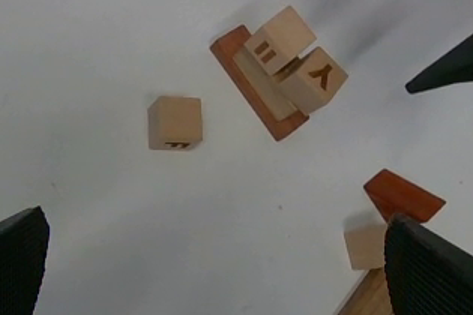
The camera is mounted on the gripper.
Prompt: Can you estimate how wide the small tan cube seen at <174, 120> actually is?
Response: ~3.6 cm

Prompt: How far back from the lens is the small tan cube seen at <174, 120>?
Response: ~39.3 cm

